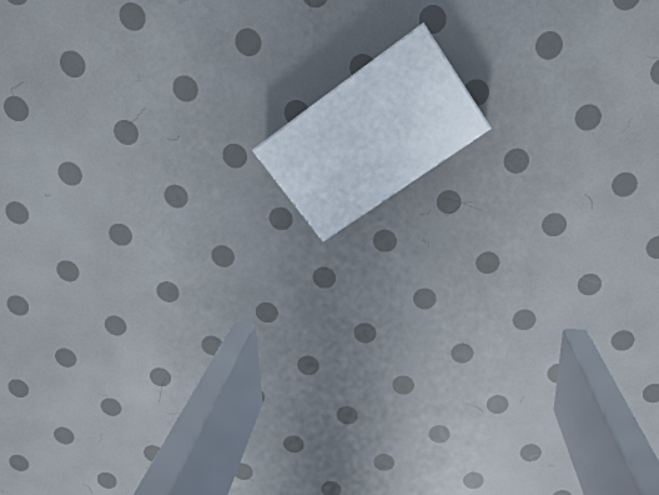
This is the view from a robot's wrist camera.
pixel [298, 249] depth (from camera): 27.3 centimeters
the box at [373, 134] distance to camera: 22.8 centimeters
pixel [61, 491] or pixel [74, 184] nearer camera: pixel [74, 184]
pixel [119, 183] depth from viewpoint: 27.5 centimeters
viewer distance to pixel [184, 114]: 26.0 centimeters
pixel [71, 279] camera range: 29.5 centimeters
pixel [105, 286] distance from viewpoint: 29.3 centimeters
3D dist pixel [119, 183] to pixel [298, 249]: 8.2 centimeters
